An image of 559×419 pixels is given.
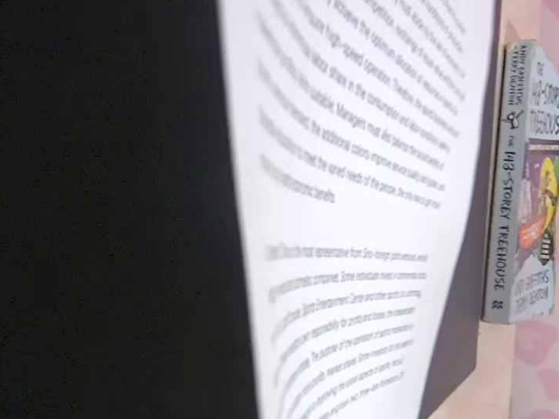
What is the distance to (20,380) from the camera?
0.258 feet

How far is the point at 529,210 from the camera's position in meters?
0.42

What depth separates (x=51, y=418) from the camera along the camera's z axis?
83 mm

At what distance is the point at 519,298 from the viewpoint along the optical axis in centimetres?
40.9

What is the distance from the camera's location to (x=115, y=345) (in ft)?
0.31
